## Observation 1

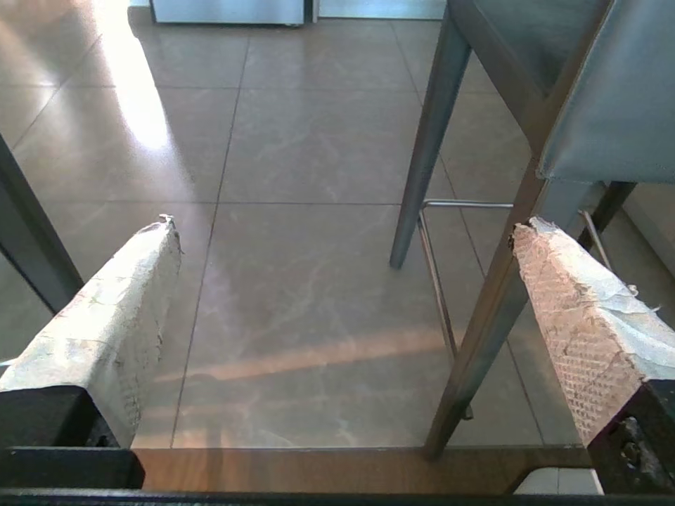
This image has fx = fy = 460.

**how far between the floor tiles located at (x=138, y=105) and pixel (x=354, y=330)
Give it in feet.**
3.5 ft

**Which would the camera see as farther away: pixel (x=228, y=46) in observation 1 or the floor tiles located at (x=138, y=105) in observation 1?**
pixel (x=228, y=46) in observation 1

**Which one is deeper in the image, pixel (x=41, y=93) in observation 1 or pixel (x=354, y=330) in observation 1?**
pixel (x=41, y=93) in observation 1

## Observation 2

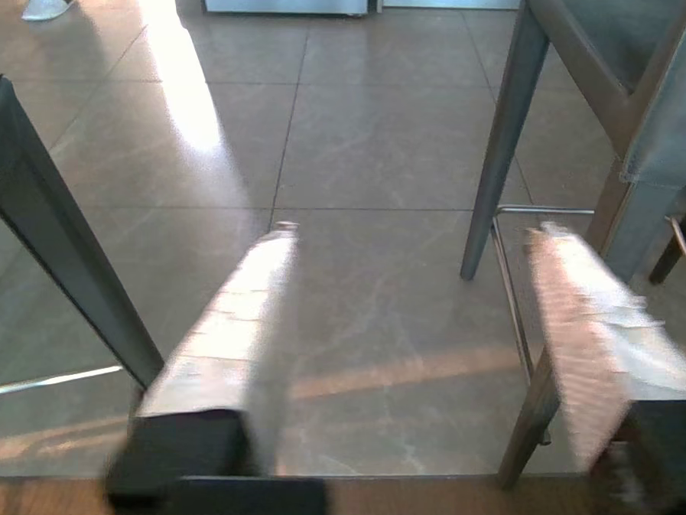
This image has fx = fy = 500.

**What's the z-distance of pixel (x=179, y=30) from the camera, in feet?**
6.1 ft

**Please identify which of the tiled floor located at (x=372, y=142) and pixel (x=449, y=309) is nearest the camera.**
pixel (x=449, y=309)

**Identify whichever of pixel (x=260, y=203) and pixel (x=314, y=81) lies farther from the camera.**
pixel (x=314, y=81)

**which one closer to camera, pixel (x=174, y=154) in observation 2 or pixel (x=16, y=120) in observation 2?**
pixel (x=16, y=120) in observation 2

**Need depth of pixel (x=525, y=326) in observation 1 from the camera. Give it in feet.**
3.0 ft

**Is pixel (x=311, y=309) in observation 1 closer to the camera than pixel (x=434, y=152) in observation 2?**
yes

